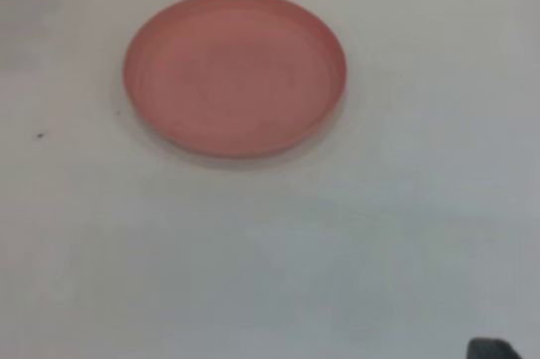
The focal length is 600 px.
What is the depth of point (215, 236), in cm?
48.9
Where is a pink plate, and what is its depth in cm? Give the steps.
Position in the image: (234, 73)
Edges: (124, 74), (345, 74)
Size in pixels = 345 − 124 = 221 px
Actual size ≈ 20.3 cm
Depth = focal length × actual size ÷ size in pixels = 600 × 20.3 ÷ 221 = 55.1 cm
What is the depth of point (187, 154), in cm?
52.9
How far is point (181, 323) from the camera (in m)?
0.450
